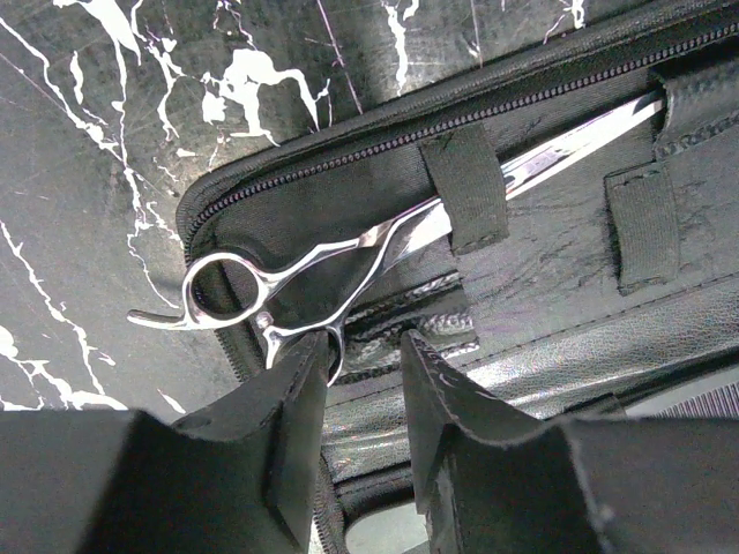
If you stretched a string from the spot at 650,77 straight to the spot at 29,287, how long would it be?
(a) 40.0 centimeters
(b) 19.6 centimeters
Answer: (b) 19.6 centimeters
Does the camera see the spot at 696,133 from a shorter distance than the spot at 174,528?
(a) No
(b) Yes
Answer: (a) No
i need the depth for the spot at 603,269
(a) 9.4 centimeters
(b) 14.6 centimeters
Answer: (b) 14.6 centimeters
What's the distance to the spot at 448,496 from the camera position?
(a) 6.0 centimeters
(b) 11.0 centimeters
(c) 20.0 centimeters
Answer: (a) 6.0 centimeters
